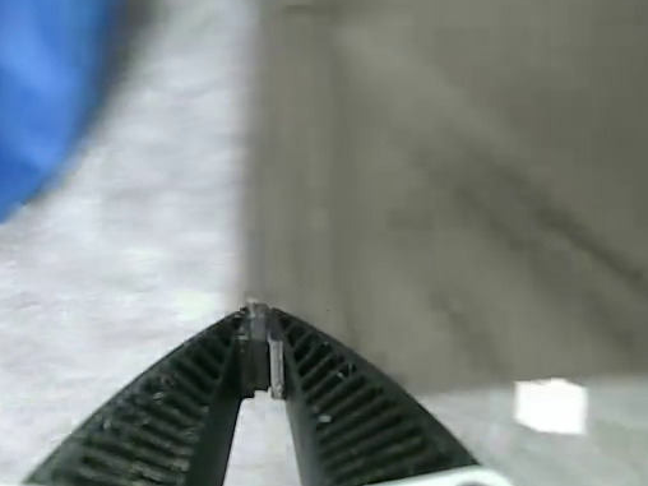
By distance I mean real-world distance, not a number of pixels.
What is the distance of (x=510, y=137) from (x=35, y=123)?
0.133m

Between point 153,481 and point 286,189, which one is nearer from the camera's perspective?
point 153,481

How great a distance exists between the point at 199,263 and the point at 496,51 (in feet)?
0.351

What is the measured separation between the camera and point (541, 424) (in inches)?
7.67

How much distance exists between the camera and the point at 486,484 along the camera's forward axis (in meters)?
0.078

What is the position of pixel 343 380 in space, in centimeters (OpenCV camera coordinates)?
(0.3, 2.4, 10.2)

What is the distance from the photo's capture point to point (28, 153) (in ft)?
0.521

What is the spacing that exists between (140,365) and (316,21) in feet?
0.391

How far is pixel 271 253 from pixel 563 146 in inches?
3.52

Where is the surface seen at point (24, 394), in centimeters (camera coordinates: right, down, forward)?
(-9.8, 5.0, 18.7)

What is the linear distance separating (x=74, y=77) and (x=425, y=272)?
0.113 meters

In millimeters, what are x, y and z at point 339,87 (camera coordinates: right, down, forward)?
(5, -44, 165)

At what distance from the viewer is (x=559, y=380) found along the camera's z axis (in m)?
0.191

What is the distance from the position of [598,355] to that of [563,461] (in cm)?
3.9

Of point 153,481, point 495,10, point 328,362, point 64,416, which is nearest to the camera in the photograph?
point 153,481

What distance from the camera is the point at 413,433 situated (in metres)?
0.090

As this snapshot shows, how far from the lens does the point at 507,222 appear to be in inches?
6.87

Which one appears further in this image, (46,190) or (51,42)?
(46,190)

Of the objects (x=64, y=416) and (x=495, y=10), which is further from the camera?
(x=64, y=416)

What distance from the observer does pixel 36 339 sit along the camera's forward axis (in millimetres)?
182

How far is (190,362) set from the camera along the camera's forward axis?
0.105 meters

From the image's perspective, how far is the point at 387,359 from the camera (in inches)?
7.18

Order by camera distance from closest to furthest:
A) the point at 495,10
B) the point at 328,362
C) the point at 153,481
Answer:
the point at 153,481
the point at 328,362
the point at 495,10
